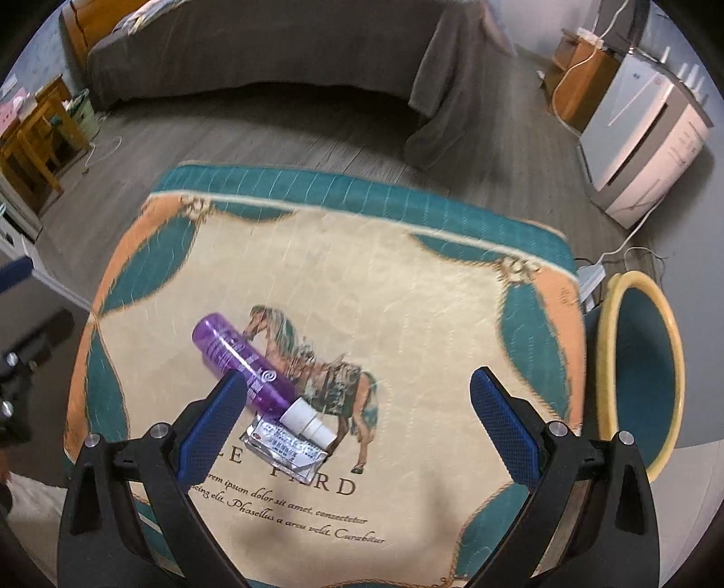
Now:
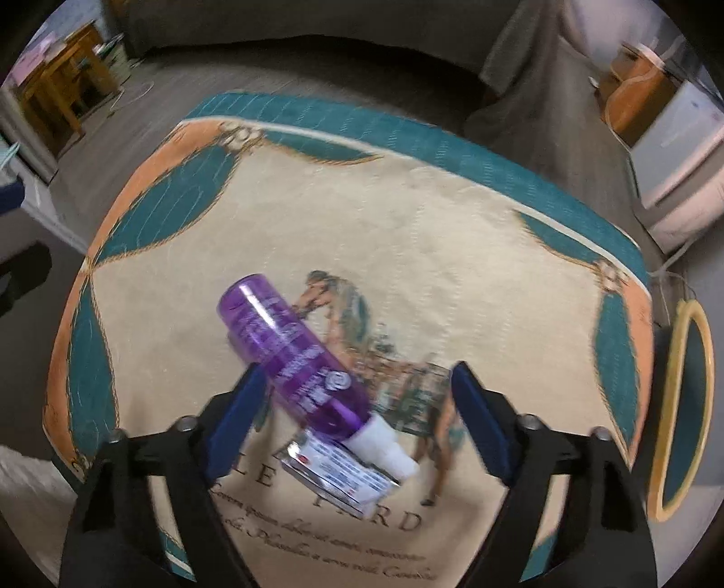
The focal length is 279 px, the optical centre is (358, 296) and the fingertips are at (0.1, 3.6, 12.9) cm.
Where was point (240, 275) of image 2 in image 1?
[205, 314]
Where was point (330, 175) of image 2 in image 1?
[263, 231]
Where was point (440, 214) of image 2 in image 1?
[345, 249]
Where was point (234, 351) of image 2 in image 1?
[208, 369]
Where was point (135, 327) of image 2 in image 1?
[137, 361]
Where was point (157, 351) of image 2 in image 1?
[155, 376]
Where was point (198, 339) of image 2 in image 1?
[183, 364]
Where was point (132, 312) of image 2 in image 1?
[133, 350]
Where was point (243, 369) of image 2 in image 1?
[216, 381]
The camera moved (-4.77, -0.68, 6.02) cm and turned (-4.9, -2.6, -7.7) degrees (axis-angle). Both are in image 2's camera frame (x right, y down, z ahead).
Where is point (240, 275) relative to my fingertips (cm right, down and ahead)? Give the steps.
In image 1: (205, 314)
Lens distortion: too large to triangulate
Depth by eye ≈ 15.7 cm
Right of the camera ≈ -7.1 cm
Down from the camera ≈ -1.3 cm
From the fingertips = (right, down, depth) - fingertips = (-7.1, -1.3, 15.7) - (0.1, 3.6, 12.9) = (-7.2, -4.9, 2.8) cm
Between the fingers? no
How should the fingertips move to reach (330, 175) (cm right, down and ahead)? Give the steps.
In image 1: (263, 231)
Lens distortion: too large to triangulate
Depth by eye ≈ 17.6 cm
Right of the camera ≈ -1.9 cm
Down from the camera ≈ -8.2 cm
From the fingertips = (right, down, depth) - fingertips = (-1.9, -8.2, 17.6) - (0.1, 3.6, 12.9) = (-2.0, -11.8, 4.7) cm
Between the fingers? no
